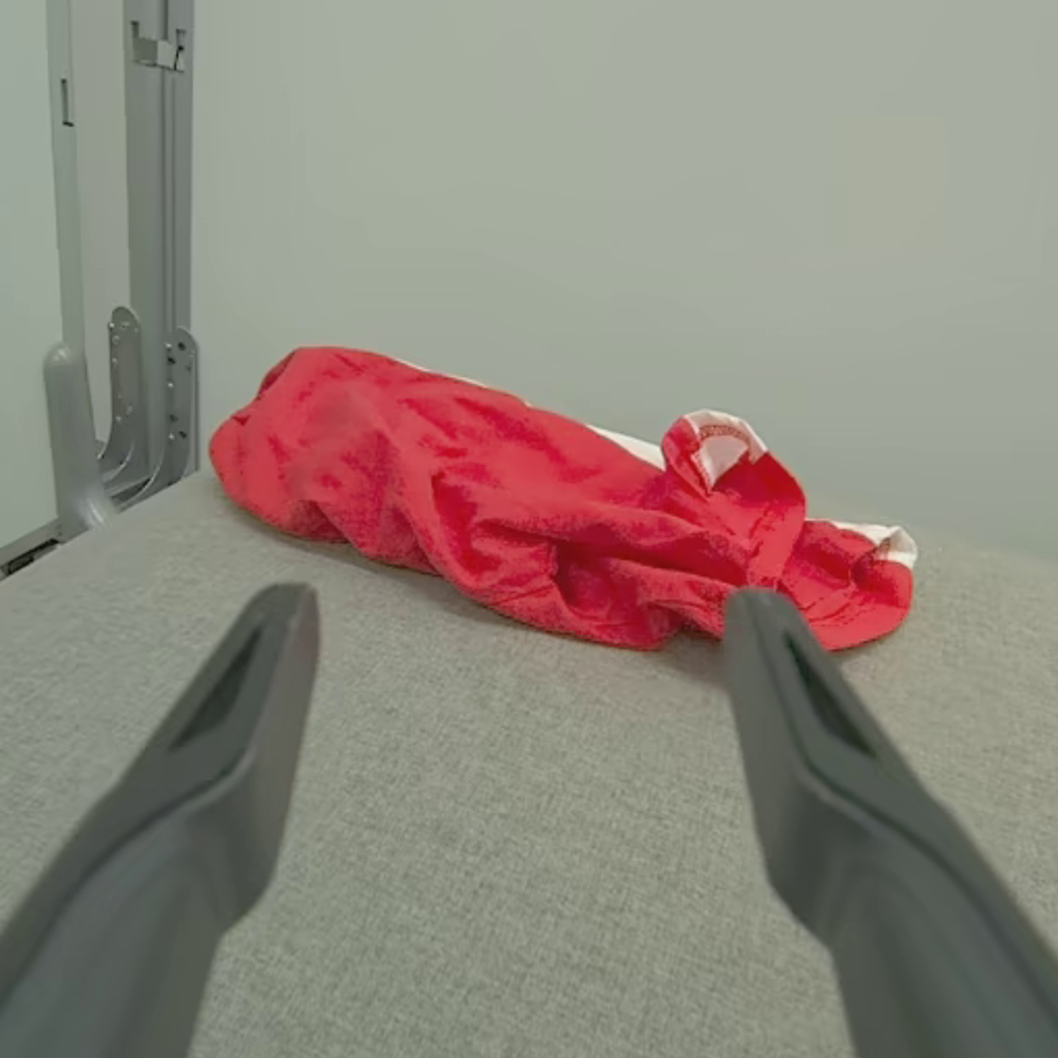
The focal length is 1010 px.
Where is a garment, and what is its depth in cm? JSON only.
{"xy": [540, 505], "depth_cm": 37.4}
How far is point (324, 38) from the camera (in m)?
0.840
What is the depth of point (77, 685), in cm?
32.6
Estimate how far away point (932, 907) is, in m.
0.070
